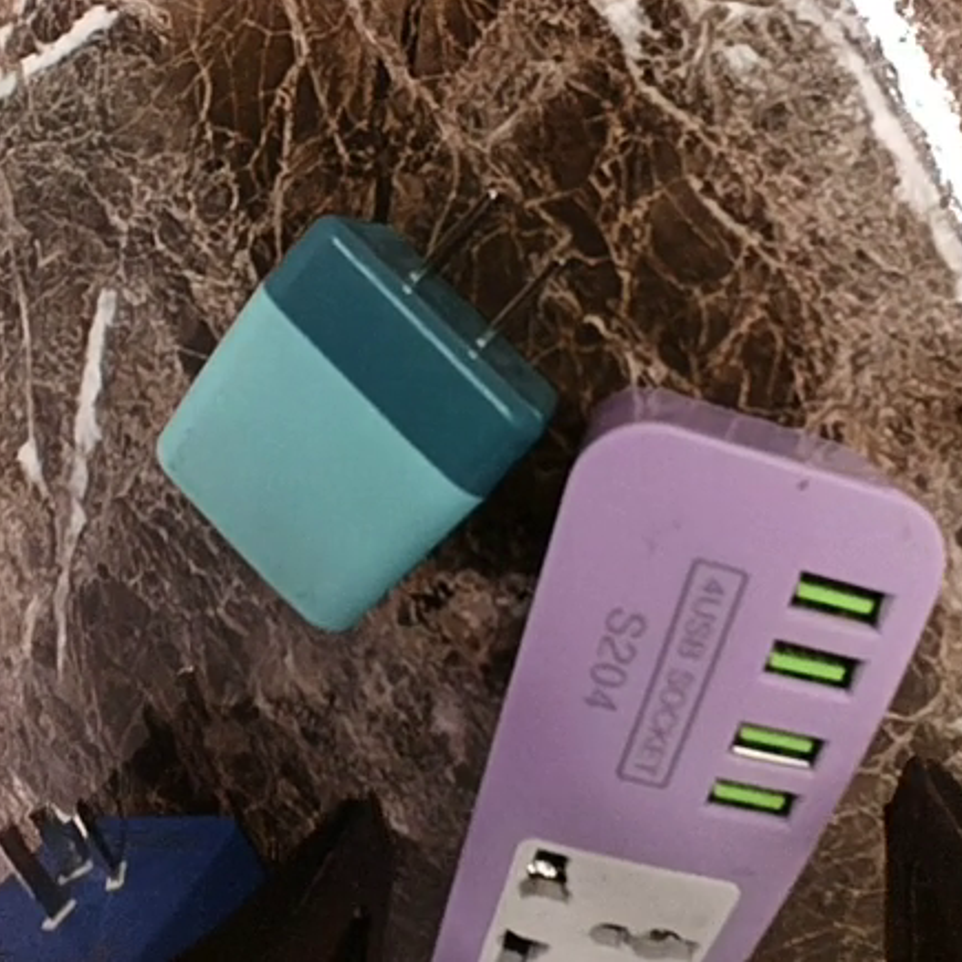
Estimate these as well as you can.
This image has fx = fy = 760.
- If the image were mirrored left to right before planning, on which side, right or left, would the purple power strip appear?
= left
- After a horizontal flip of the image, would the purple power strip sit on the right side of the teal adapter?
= no
